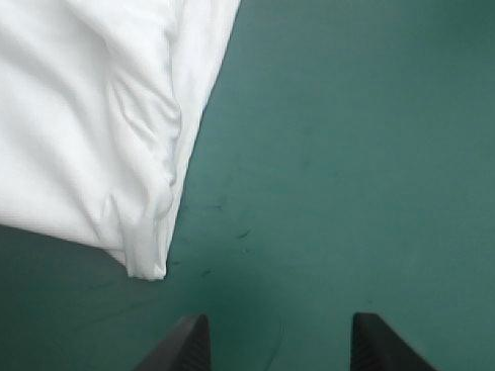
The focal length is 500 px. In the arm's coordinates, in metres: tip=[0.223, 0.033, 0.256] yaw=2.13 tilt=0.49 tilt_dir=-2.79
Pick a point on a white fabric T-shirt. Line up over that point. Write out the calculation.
White fabric T-shirt: pixel (79, 96)
Going straight down, the gripper lands at: (238, 305)
Error right in the picture: about -0.098 m
Error up in the picture: about 0.123 m
Picture right, in the arm's axes = (cos(yaw), sin(yaw)) = (cos(2.13), sin(2.13)) = (-0.531, 0.848)
Picture up, in the arm's axes = (-sin(yaw), cos(yaw)) = (-0.848, -0.531)
Move = error right * picture right + error up * picture up = -0.098 * (-0.531, 0.848) + 0.123 * (-0.848, -0.531) = (-0.052, -0.148) m
Target = tip + move = (0.223, 0.033) + (-0.052, -0.148) = (0.171, -0.115) m
Distance to move = sqrt((-0.052)^2 + (-0.148)^2) = 0.157 m
Already lined up (within 0.02 m)? 0.157 >= 0.02, so no
